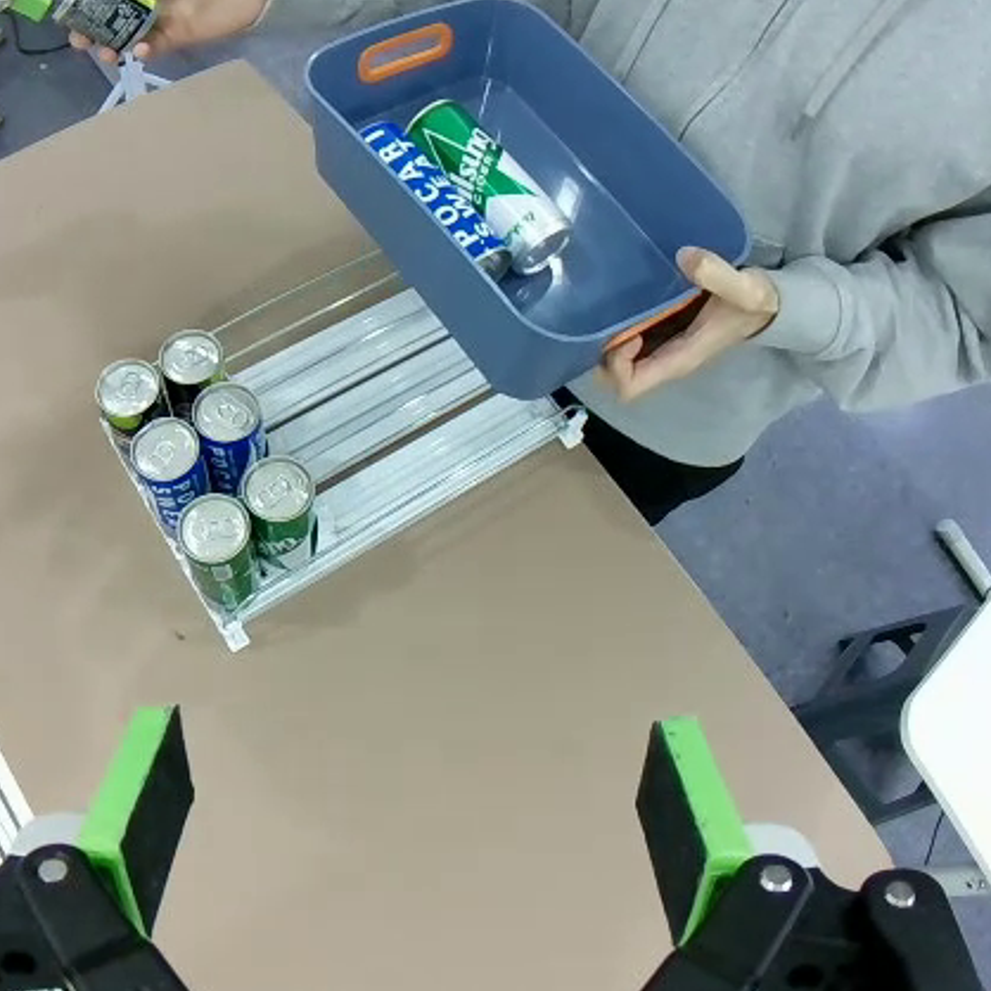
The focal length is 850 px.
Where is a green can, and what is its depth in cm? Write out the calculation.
Location: (216, 544)
Edges: (185, 558), (251, 550)
Size in pixels = √((251 − 185)² + (558 − 550)²) = 66 px
True size ≈ 4.7 cm
Distance = focal length × true size / size in pixels = 850 × 4.7 / 66 = 60.5 cm
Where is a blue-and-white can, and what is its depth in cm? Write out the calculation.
Location: (226, 413)
Edges: (203, 447), (262, 429)
Size in pixels = √((262 − 203)² + (447 − 429)²) = 62 px
True size ≈ 4.6 cm
Distance = focal length × true size / size in pixels = 850 × 4.6 / 62 = 63.1 cm
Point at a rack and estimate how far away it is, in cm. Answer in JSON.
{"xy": [368, 392], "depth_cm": 79.9}
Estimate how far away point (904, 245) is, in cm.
54.8
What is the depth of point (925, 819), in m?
1.575
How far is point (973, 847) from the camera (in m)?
0.674
